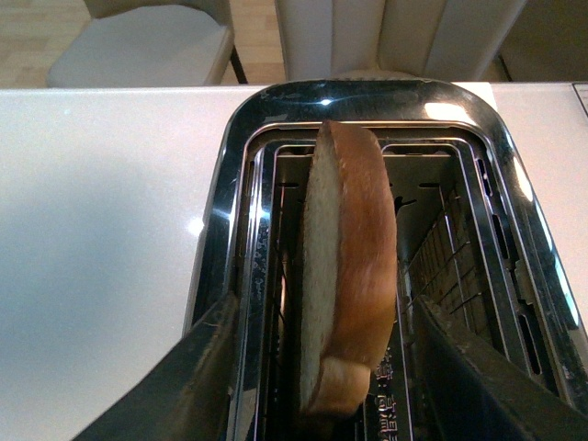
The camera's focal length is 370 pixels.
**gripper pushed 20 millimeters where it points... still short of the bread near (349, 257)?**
no

